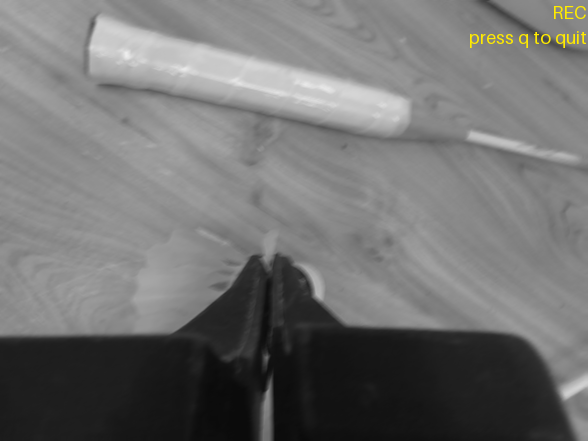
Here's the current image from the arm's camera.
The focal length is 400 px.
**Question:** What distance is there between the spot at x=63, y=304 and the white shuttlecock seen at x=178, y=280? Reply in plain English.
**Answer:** Close to 5.2 cm.

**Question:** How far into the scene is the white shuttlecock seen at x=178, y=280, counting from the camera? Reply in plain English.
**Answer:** The white shuttlecock seen at x=178, y=280 sits about 18.8 cm away.

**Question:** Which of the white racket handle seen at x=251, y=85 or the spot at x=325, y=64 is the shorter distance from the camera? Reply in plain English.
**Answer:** The white racket handle seen at x=251, y=85, it seems.

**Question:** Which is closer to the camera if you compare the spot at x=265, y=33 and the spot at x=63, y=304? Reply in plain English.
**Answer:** That would be the spot at x=63, y=304.

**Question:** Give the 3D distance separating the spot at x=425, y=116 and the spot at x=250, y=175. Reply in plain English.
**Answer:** Best guess: 10.1 cm.

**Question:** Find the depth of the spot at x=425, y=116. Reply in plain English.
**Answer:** Approximately 21.9 cm.

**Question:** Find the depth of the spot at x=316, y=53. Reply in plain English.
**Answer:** Estimated at 23.0 cm.

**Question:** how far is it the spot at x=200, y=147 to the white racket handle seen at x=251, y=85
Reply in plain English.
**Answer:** I'd say 4.0 cm.

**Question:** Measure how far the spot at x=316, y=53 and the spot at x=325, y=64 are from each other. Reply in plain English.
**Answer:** ~0.8 cm

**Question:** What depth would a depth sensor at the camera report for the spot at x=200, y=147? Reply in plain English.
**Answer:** I'd say 20.1 cm.

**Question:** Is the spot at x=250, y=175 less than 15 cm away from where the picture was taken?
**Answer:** Nope

